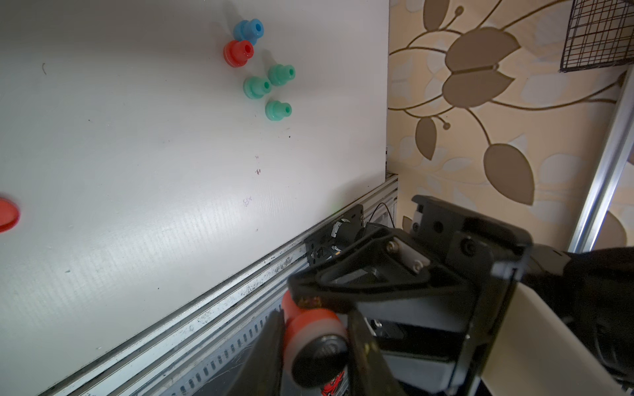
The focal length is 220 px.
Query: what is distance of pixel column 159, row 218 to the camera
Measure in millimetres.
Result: 256 mm.
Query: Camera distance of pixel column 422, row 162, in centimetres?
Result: 64 cm.
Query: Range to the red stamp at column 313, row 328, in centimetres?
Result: 9 cm.
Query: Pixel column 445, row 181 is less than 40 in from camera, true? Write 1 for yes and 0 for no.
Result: 1
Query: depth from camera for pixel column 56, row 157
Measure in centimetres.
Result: 19 cm.
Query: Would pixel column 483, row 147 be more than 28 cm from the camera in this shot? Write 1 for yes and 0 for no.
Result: 1
